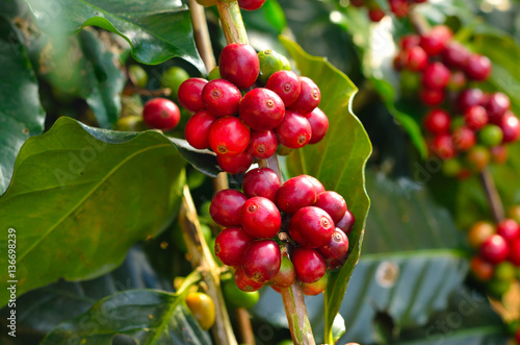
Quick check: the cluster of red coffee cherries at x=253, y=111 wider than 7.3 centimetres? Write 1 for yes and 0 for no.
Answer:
0
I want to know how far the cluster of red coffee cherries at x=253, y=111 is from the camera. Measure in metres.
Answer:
0.242 metres
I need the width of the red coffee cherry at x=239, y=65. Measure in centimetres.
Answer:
1.4 centimetres
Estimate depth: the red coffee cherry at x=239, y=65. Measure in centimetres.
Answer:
24.9 centimetres
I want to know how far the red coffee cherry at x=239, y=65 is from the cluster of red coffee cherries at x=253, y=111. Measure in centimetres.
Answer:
1.8 centimetres
